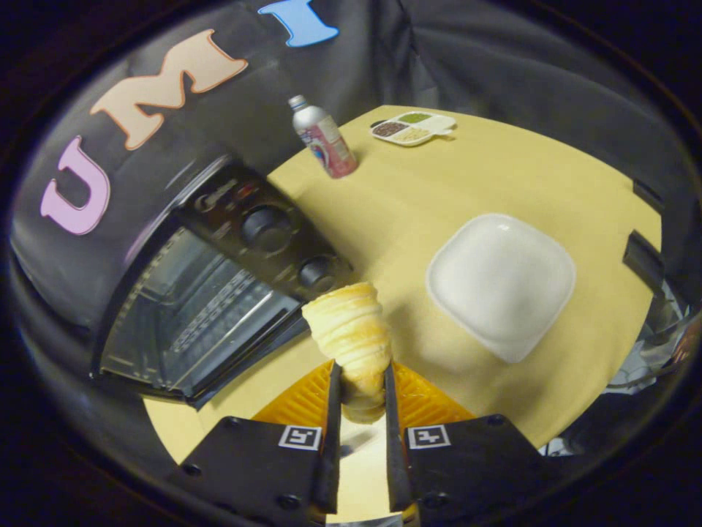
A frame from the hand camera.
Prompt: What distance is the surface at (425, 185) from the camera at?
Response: around 306 millimetres

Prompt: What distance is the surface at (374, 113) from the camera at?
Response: around 544 millimetres

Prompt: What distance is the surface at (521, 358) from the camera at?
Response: around 154 millimetres

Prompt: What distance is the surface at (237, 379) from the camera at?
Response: around 252 millimetres

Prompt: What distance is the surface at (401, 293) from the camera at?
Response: around 236 millimetres

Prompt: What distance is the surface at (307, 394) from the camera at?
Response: around 97 millimetres

